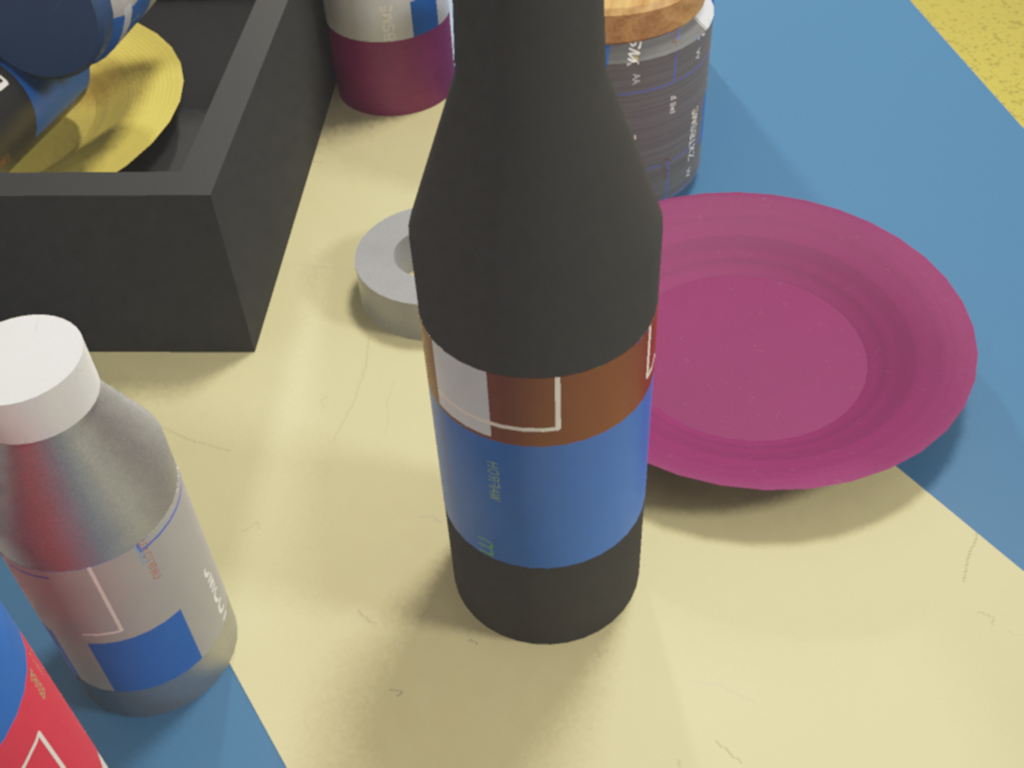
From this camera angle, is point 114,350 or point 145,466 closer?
point 145,466

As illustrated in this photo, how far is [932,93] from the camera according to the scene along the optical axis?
1.801ft

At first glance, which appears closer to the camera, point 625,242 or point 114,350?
point 625,242

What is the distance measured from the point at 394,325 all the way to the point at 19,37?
20.1cm

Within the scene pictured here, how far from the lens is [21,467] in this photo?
0.861ft

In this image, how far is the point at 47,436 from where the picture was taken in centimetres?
25.9

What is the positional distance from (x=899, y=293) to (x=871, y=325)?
17 mm

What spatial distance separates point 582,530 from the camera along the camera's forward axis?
11.96 inches

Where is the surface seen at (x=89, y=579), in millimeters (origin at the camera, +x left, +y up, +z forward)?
(106, -49, 282)

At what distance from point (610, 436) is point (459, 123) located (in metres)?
0.090

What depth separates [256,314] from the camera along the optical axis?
1.444ft

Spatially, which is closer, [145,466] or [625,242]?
[625,242]

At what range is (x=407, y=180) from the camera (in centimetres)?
51.5

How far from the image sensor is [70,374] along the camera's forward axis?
25.5 cm

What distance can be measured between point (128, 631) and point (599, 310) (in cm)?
15.6

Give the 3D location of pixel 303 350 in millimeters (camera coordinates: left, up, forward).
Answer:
(81, 13, 438)

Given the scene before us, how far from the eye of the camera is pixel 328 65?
1.839 ft
